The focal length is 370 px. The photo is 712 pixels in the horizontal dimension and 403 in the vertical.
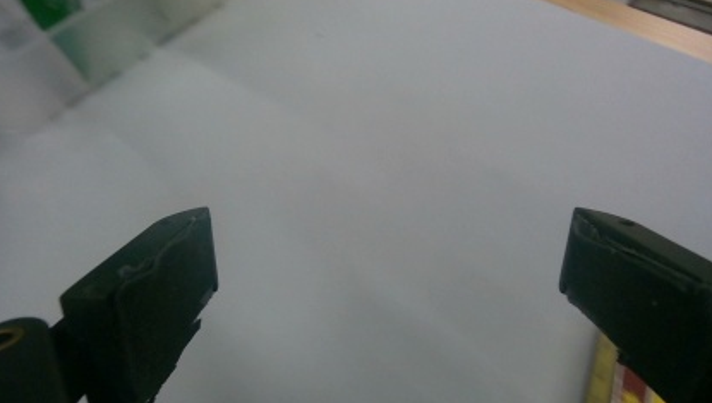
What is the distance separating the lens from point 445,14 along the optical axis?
286mm

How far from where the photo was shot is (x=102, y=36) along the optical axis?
246 mm

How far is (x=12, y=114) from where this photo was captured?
0.234 m

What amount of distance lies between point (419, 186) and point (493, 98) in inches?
3.32

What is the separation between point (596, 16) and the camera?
0.969 ft

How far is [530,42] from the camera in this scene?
0.877 feet

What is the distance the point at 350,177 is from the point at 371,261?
5.4 cm

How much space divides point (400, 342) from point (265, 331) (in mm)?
66

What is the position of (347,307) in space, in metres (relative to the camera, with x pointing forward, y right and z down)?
(0.186, -0.004, 0.053)

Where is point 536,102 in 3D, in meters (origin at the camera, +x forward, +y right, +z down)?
(0.241, 0.117, -0.064)

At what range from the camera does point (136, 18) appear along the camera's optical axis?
256mm

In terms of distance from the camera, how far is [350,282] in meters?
0.192

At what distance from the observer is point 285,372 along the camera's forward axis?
17.4 cm

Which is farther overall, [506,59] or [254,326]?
[506,59]

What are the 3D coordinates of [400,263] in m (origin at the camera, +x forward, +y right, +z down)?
(0.194, 0.023, 0.032)

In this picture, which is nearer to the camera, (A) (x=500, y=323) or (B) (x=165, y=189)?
(A) (x=500, y=323)

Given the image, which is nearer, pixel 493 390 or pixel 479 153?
pixel 493 390

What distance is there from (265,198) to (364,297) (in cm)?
8.2

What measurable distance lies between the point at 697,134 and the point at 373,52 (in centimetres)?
20.8

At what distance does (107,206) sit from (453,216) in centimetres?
20.4

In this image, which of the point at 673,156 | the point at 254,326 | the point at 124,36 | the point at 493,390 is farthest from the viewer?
the point at 124,36

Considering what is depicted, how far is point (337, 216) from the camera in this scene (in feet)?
0.689

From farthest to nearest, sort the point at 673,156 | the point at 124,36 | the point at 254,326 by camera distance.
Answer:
1. the point at 124,36
2. the point at 673,156
3. the point at 254,326
